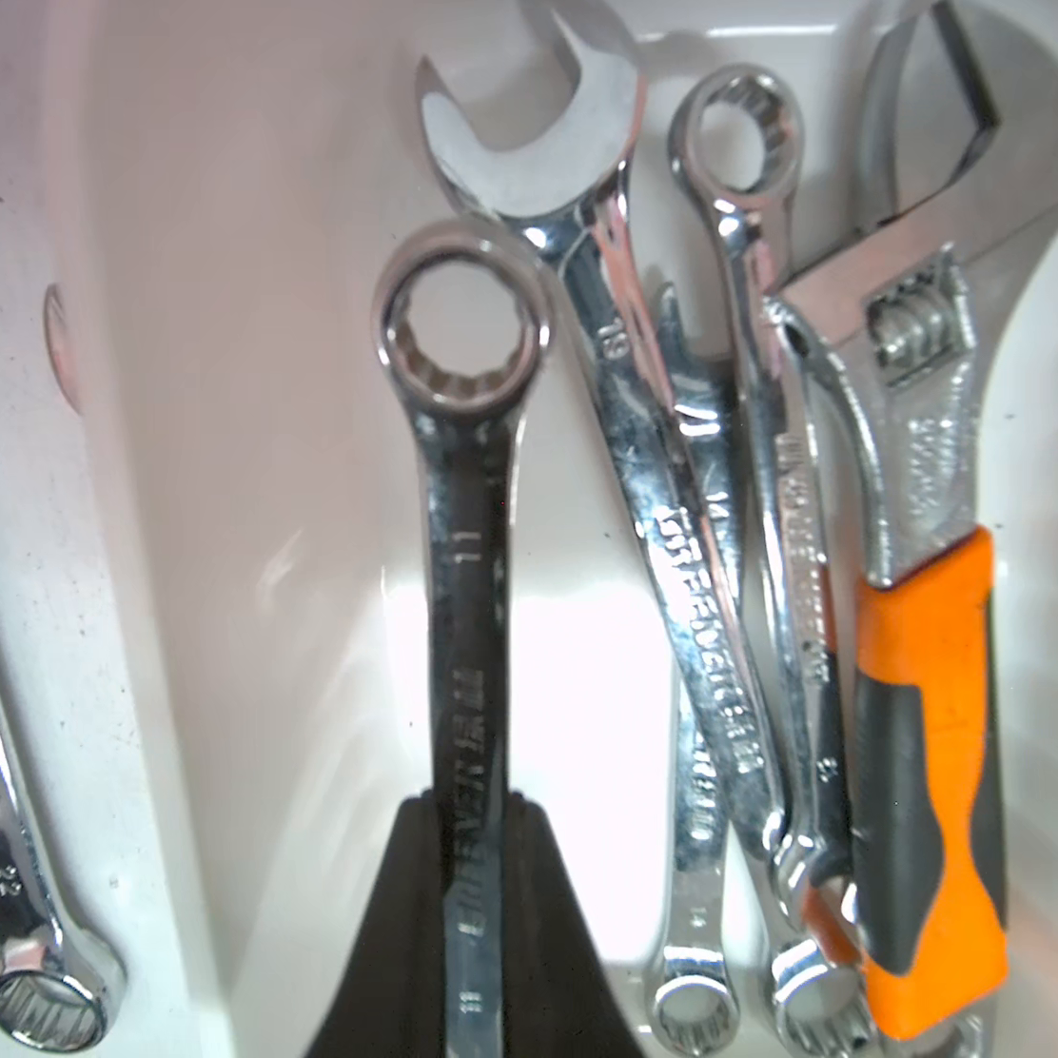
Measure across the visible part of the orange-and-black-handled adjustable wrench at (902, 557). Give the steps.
Physical span ≈ 16.9 cm
Opposite edges: (863, 944), (960, 2)
Apparent span = √((960 - 863)² + (944 - 2)²) = 947 px
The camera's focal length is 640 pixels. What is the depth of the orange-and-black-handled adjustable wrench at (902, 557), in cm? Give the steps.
Depth = focal length · physical span / apparent span = 640 · 16.9 / 947 = 11.4 cm
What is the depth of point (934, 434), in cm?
11.4
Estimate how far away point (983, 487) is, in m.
0.129
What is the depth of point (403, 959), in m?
0.065
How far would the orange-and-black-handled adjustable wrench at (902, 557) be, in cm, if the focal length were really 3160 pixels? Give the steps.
Depth = focal length · physical span / apparent span = 3160 · 16.9 / 947 = 56.4 cm
